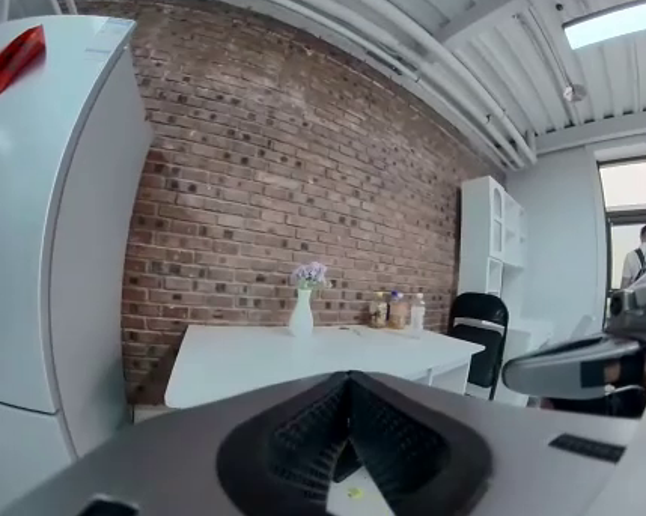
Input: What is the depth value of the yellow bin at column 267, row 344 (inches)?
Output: I don't see any yellow bin in this image.
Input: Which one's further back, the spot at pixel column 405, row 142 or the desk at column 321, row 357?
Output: The spot at pixel column 405, row 142, I'd say.
